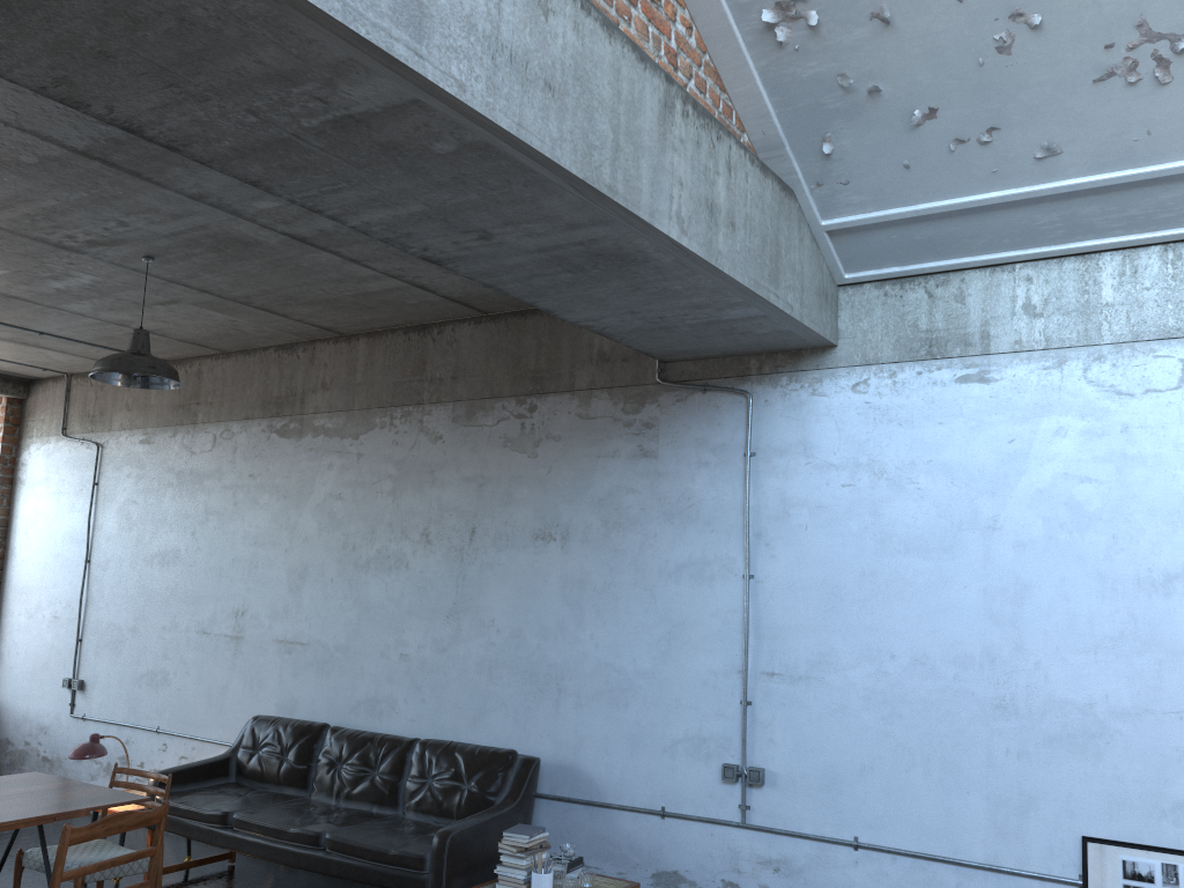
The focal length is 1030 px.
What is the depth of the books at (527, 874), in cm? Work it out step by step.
Edges: (494, 872), (553, 876)
True span ≈ 31.2 cm
Apparent span = sqrt((553 - 494)^2 + (876 - 872)^2) = 59 px
Depth = focal length * true span / apparent span = 1030 * 31.2 / 59 = 544.7 cm
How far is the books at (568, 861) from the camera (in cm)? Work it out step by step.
Edges: (552, 861), (584, 861)
True span ≈ 17.6 cm
Apparent span = 584 - 552 = 32 px
Depth = focal length * true span / apparent span = 1030 * 17.6 / 32 = 566.5 cm
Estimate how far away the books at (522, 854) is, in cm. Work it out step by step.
Edges: (498, 851), (549, 849)
True span ≈ 27.4 cm
Apparent span = sqrt((549 - 498)^2 + (851 - 849)^2) = 51 px
Depth = focal length * true span / apparent span = 1030 * 27.4 / 51 = 553.4 cm
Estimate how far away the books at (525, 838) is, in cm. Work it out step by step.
Edges: (502, 837), (546, 839)
True span ≈ 23.3 cm
Apparent span = sqrt((546 - 502)^2 + (839 - 837)^2) = 44 px
Depth = focal length * true span / apparent span = 1030 * 23.3 / 44 = 545.4 cm
